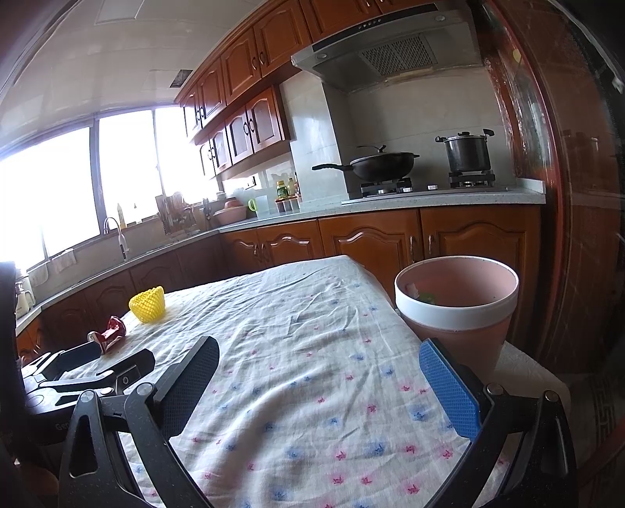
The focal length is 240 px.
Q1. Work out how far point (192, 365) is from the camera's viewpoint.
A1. roughly 3.1 inches

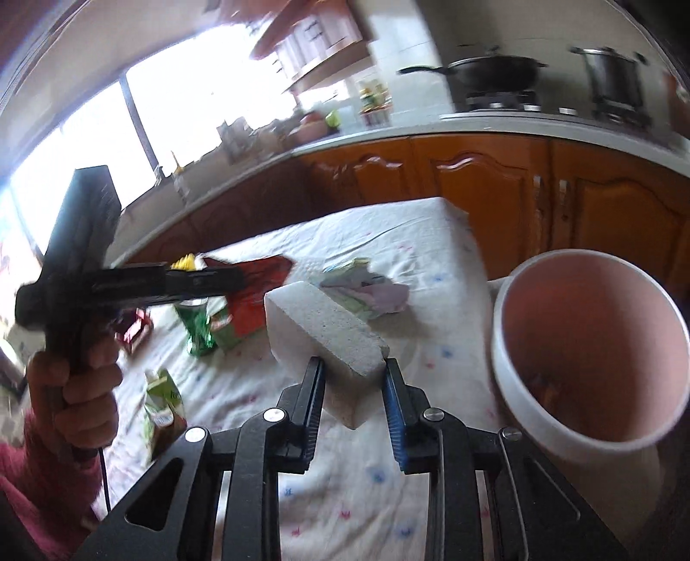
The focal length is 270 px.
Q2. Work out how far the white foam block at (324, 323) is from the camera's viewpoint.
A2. roughly 4.8 inches

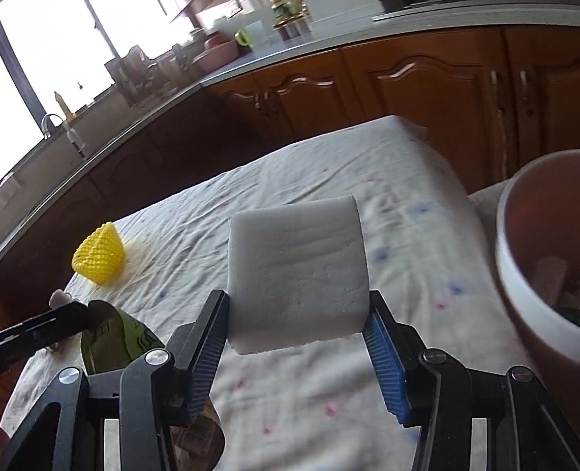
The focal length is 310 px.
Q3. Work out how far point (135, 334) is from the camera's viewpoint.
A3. roughly 6.5 inches

